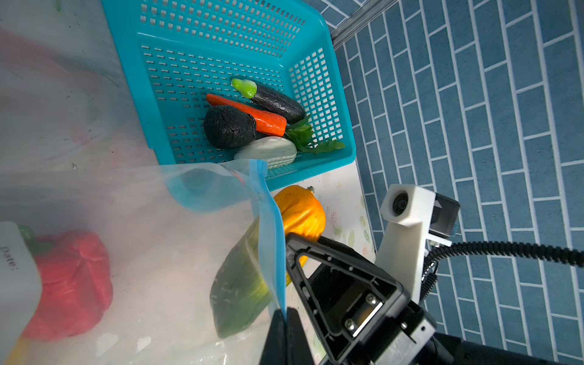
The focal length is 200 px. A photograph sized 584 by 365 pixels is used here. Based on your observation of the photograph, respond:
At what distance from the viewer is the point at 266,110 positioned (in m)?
0.36

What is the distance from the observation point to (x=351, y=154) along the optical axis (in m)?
0.38

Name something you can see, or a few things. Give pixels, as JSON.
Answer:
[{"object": "red pepper", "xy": [70, 283]}]

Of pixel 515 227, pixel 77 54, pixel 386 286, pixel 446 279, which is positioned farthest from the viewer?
pixel 446 279

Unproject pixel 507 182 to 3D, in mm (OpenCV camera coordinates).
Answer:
(518, -37, 472)

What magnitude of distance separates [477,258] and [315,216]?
2.086 ft

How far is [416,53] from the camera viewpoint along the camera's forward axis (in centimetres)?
53.0

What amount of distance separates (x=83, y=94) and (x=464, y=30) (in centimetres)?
71.7

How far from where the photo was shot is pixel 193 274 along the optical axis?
0.880ft

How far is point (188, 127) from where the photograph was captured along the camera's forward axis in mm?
292

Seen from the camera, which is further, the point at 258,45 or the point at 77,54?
the point at 258,45

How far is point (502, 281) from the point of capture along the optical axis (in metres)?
0.52

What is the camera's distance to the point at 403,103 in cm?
57.6

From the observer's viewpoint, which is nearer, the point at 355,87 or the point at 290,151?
the point at 290,151

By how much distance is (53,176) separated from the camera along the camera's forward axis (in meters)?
0.20

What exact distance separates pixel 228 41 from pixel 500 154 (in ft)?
2.04

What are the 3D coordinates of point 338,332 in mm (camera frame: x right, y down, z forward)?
(34, 79, 128)

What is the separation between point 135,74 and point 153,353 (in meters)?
0.28
